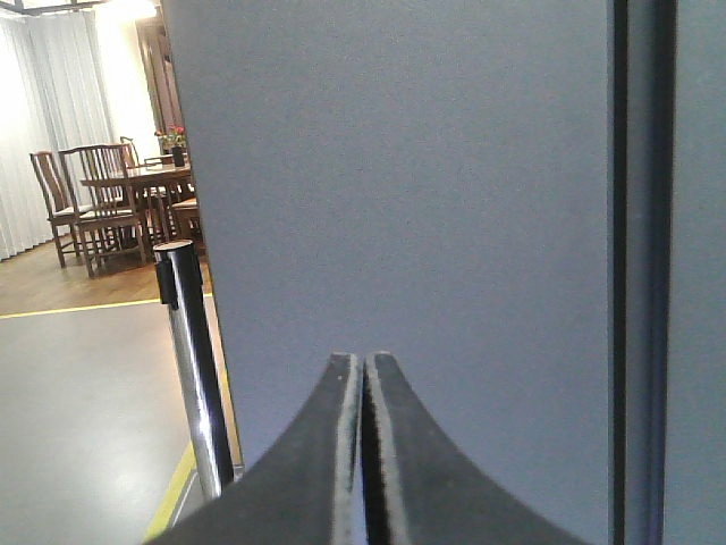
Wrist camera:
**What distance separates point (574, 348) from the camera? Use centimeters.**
55.7 centimeters, roughly.

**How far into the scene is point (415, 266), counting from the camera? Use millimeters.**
Estimated at 528 millimeters.

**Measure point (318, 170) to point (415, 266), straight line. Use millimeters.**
About 127 millimeters, straight-line.

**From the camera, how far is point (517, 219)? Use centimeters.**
Its depth is about 52.0 centimeters.

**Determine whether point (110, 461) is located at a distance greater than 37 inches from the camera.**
Yes

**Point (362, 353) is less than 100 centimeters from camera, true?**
Yes

